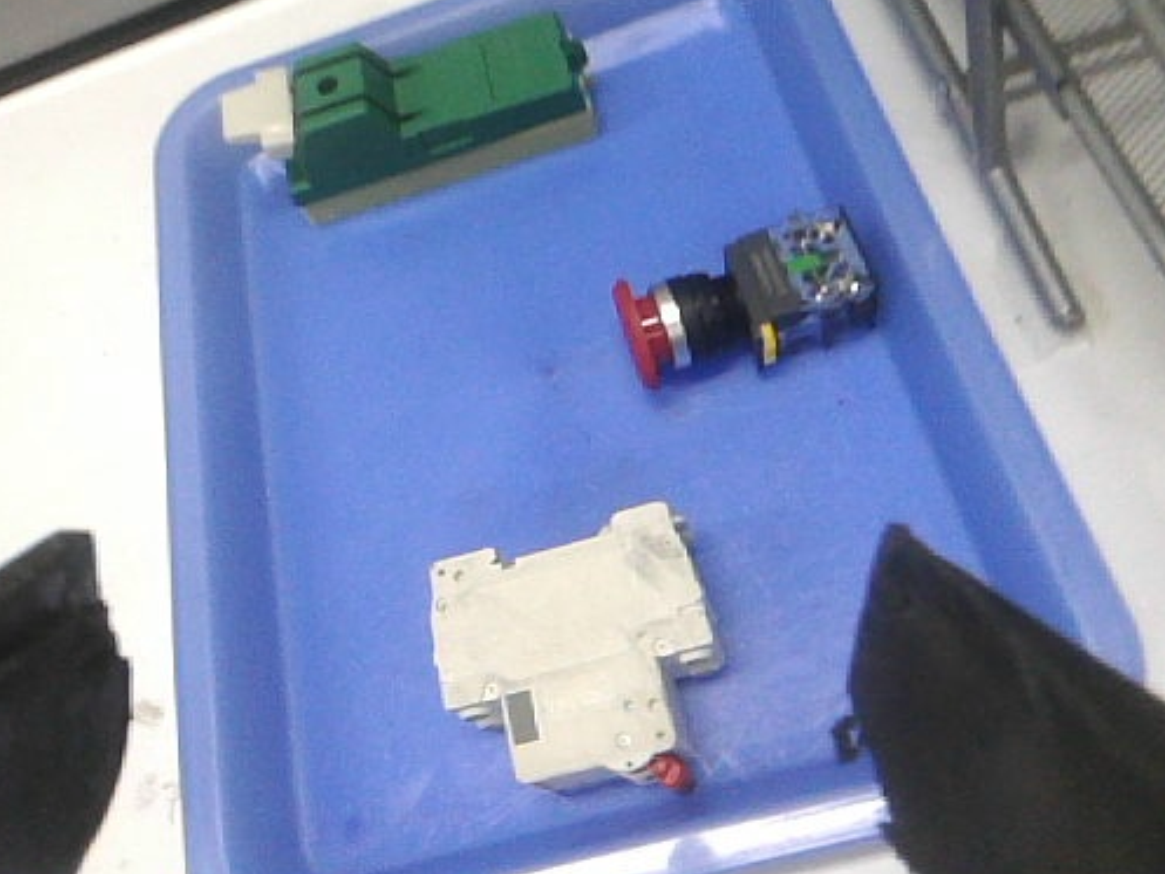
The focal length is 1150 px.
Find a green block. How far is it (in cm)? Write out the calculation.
Position in the image: (390, 130)
Edges: (293, 146), (584, 56)
Size in the image = sqrt((584 - 293)**2 + (146 - 56)**2) = 305 px
Real size ~ 11.0 cm
Depth = focal length * real size / size in the image = 1150 * 11.0 / 305 = 41.5 cm
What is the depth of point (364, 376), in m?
0.413
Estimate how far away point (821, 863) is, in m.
0.303
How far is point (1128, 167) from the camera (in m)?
0.296
